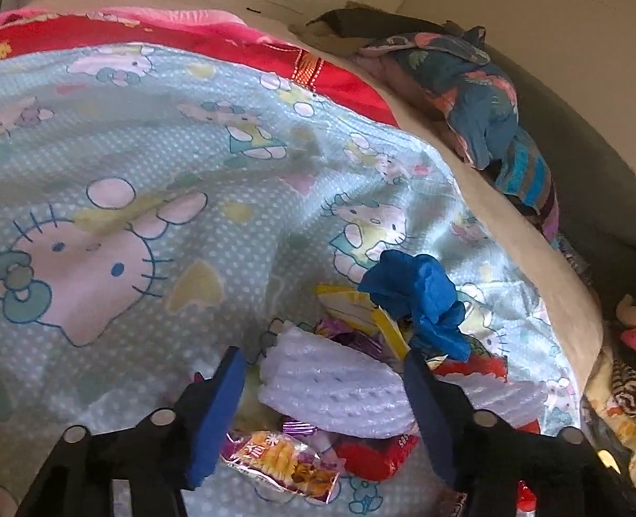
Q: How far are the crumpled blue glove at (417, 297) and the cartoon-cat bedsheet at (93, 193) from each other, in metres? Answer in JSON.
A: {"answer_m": 0.198}
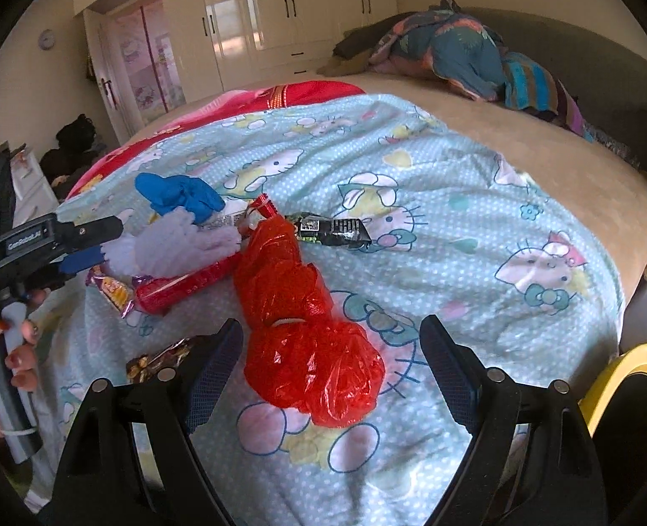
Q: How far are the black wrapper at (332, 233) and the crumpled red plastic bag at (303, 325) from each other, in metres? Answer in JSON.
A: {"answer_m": 0.087}
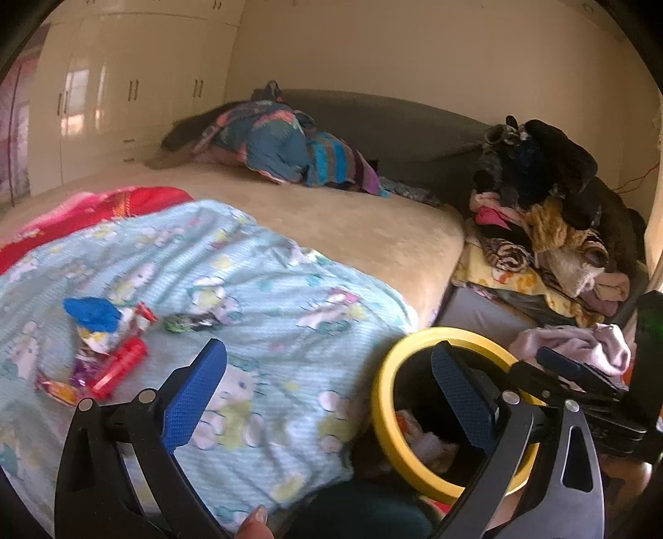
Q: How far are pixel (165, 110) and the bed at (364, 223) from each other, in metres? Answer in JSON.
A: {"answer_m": 2.692}
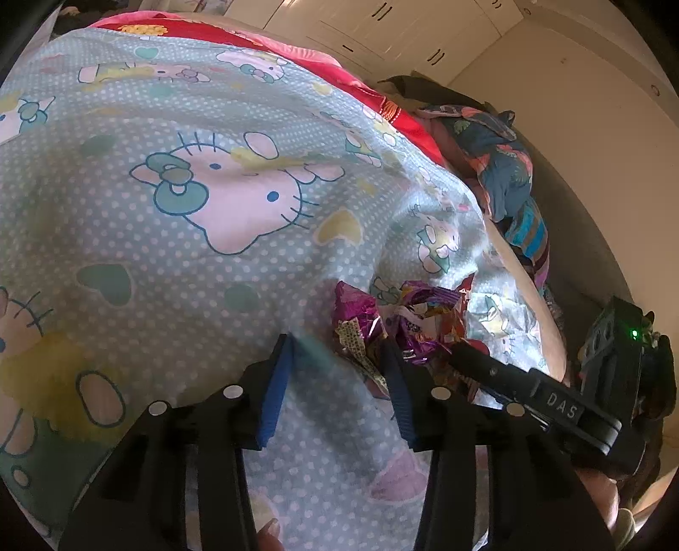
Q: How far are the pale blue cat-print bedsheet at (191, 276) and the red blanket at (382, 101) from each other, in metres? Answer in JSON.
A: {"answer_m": 0.625}
